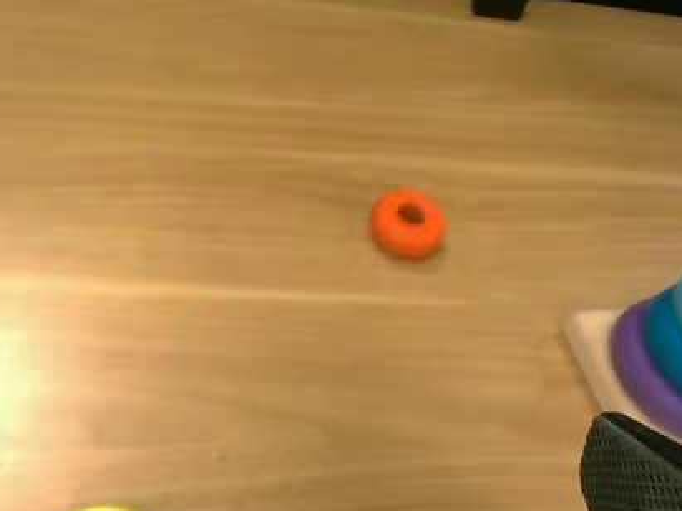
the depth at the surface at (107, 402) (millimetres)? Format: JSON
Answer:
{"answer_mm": 282}
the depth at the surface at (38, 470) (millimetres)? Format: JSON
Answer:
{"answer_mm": 256}
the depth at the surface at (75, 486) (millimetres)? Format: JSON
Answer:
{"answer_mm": 257}
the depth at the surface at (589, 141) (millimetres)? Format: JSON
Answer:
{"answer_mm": 495}
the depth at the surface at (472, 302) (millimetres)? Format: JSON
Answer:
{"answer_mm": 371}
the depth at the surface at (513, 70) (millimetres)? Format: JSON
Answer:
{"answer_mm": 532}
